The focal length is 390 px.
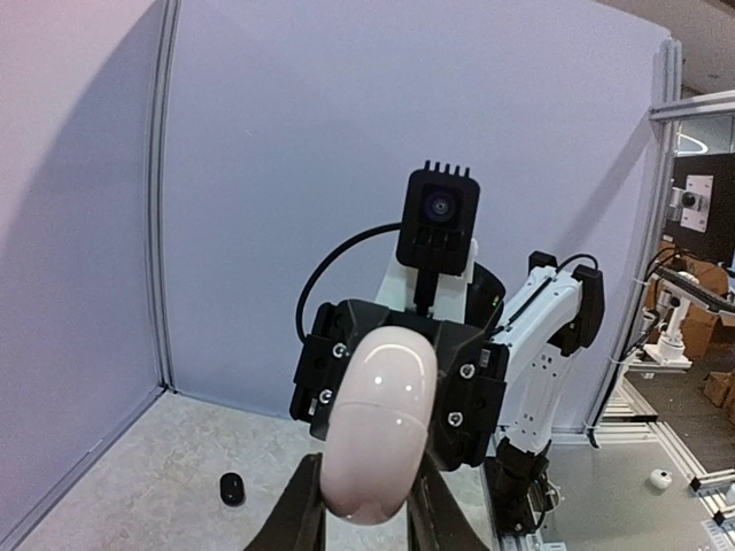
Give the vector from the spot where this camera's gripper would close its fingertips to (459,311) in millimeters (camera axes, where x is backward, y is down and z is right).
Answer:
(-119, -30, 53)

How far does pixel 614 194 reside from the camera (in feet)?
2.118

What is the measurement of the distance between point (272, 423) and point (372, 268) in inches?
15.15

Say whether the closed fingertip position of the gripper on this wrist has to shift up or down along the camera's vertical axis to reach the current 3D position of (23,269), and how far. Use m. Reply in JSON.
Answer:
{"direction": "up", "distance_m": 0.055}

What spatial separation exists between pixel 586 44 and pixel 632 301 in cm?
52.3

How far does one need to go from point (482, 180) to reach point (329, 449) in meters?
0.669

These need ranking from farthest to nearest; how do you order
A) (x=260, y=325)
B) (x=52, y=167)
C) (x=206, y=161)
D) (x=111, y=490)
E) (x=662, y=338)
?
(x=662, y=338) > (x=260, y=325) > (x=206, y=161) > (x=111, y=490) > (x=52, y=167)

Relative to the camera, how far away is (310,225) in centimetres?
73.4

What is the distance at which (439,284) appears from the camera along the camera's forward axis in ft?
0.682

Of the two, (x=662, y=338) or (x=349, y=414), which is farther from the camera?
(x=662, y=338)

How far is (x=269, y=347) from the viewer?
0.811 meters

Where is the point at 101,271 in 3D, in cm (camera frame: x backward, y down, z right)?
(-61.6, 0.2, -48.8)

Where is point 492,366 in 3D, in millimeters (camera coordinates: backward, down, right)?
(-186, 48, 64)

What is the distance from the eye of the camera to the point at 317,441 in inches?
28.46

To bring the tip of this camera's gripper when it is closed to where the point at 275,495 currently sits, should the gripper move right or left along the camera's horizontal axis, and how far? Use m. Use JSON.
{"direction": "left", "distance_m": 0.150}

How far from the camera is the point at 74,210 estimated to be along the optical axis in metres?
0.526

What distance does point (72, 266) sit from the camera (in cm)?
53.8

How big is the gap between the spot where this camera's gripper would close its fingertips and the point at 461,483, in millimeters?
667

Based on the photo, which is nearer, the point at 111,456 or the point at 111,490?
the point at 111,490

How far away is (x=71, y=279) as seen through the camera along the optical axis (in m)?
0.536

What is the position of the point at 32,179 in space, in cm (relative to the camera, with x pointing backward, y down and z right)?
(-42.2, -13.4, -48.9)

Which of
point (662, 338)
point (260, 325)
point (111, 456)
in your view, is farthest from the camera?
point (662, 338)

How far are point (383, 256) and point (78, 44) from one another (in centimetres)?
66.7

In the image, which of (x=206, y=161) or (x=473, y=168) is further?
(x=206, y=161)

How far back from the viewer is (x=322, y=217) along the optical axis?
72.7 centimetres

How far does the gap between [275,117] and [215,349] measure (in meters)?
0.518

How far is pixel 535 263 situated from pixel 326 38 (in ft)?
1.781
